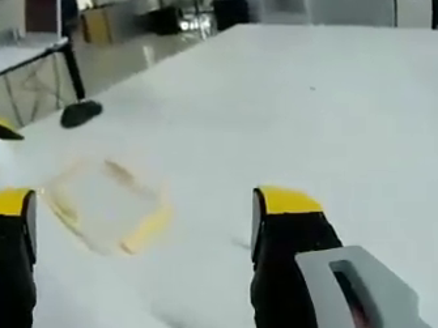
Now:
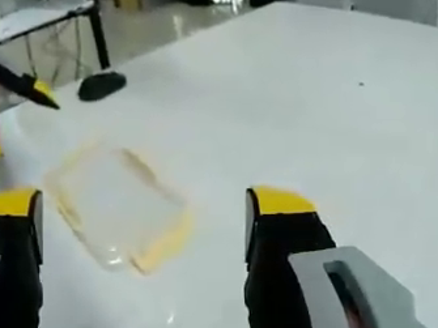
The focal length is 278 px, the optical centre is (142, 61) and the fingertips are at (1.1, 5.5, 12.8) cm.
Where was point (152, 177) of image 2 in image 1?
[133, 181]
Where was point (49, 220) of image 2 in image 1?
[41, 217]
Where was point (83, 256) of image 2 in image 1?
[79, 246]
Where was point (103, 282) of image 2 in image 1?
[99, 264]
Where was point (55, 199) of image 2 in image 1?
[51, 203]
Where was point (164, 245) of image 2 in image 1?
[148, 231]
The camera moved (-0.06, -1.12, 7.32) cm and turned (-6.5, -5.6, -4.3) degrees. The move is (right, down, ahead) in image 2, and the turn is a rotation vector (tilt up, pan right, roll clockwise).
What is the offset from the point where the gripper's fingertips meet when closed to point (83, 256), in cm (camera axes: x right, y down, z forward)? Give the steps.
Match in image 1: (79, 246)
Lens distortion: significant, but it mostly cancels in the depth
Without the rotation = (79, 246) rotated by (6.5, 5.6, 4.3) degrees = (99, 197)
Disparity in y = 197 − 256 = -59 px
Pixels from centre = 197 − 61 = 136 px
Depth = (focal length × move down − pixels from centre × move ahead) ÷ disparity = (278 × (-1.12) − 136 × 7.32) ÷ (-59) = (-311.36 − 995.52) ÷ (-59) = -1306.88 ÷ (-59) = 22.2 cm
Right of the camera ≈ -5.9 cm
Down from the camera ≈ 19.6 cm
Offset = (right, down, depth) − fingertips = (-5.9, 19.6, 22.2) − (1.1, 5.5, 12.8) = (-7.0, 14.1, 9.4) cm
Between the fingers? no
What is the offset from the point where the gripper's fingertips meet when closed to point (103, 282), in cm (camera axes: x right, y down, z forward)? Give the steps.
Match in image 1: (99, 264)
Lens distortion: too large to triangulate
Depth ≈ 18.3 cm
Right of the camera ≈ -3.3 cm
Down from the camera ≈ 19.4 cm
Offset = (right, down, depth) − fingertips = (-3.3, 19.4, 18.3) − (1.1, 5.5, 12.8) = (-4.4, 13.9, 5.5) cm
Between the fingers? no
